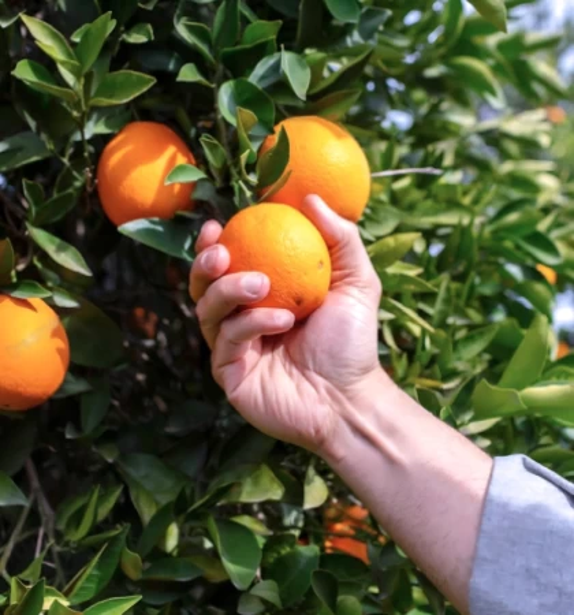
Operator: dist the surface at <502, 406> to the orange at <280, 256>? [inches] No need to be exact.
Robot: 8 inches
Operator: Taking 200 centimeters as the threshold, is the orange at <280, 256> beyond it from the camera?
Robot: no
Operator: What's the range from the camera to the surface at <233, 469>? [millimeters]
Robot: 913 millimeters
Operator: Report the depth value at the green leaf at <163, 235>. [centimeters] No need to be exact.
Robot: 86 centimeters
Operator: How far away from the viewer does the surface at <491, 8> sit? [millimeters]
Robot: 879 millimeters
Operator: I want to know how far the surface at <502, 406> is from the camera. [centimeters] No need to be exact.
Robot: 91 centimeters
